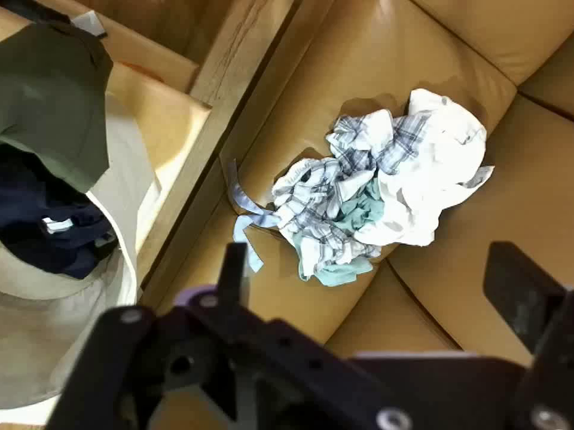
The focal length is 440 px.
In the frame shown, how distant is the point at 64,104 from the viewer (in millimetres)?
464

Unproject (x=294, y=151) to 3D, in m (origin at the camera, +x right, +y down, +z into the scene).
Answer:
(0.015, -0.128, 0.888)

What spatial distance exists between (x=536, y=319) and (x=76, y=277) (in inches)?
28.56

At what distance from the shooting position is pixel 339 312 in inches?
47.66

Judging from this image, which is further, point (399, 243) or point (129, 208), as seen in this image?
point (399, 243)

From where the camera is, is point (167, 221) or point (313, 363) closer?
point (313, 363)

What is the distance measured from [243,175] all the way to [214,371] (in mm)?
857

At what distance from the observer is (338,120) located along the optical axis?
860 mm

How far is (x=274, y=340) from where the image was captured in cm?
9.3

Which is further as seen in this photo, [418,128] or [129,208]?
[418,128]

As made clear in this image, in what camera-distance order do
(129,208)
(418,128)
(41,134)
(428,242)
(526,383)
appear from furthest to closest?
(428,242)
(418,128)
(129,208)
(41,134)
(526,383)

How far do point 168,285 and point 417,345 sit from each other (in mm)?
679

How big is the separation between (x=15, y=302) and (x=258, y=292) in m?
0.512

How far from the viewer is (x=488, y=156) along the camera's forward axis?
1109 millimetres

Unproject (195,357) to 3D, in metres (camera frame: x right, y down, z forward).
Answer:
(-0.024, 0.037, 0.114)

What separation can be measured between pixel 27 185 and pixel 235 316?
1.707 ft

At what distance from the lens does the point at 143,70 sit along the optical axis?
0.986m

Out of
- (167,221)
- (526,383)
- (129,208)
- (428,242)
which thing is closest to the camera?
(526,383)

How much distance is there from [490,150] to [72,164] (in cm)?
99.0

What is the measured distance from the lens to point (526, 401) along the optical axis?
0.239 ft

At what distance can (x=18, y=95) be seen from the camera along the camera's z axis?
436mm

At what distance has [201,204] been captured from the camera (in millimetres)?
1161

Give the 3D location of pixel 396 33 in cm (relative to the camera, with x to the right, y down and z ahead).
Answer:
(21.4, -35.8, 86.2)
